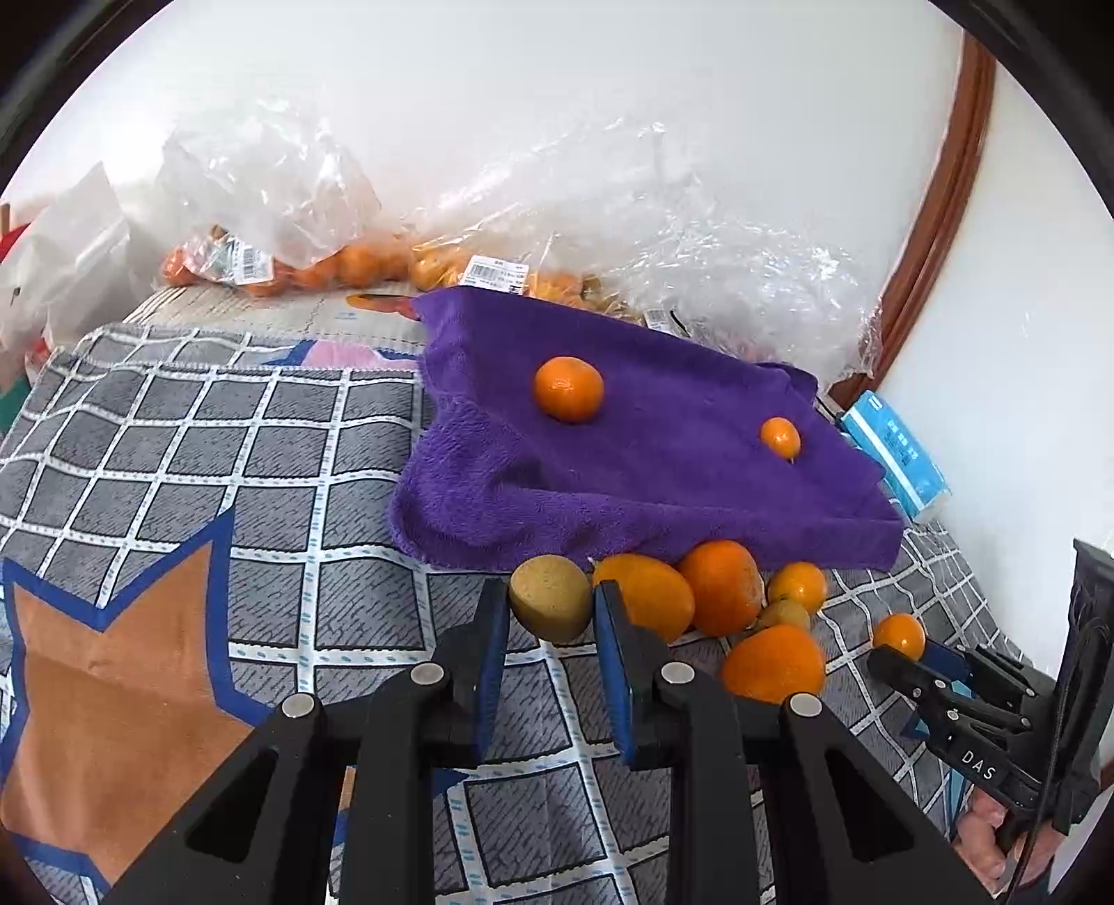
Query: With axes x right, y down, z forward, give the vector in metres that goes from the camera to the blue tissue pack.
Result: [0.373, -0.063, 0.383]
